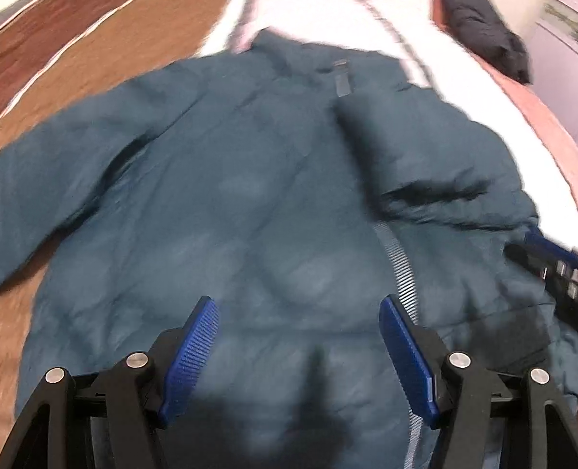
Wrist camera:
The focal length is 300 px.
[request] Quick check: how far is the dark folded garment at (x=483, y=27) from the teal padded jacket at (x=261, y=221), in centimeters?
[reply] 110.9 centimeters
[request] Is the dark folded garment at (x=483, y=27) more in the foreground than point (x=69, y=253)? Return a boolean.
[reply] false
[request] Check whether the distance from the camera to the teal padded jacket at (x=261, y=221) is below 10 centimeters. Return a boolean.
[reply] false
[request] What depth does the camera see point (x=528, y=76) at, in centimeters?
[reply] 71.6 centimeters
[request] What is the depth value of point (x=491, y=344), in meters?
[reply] 0.182 meters
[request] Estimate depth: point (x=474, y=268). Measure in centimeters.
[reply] 22.0 centimeters
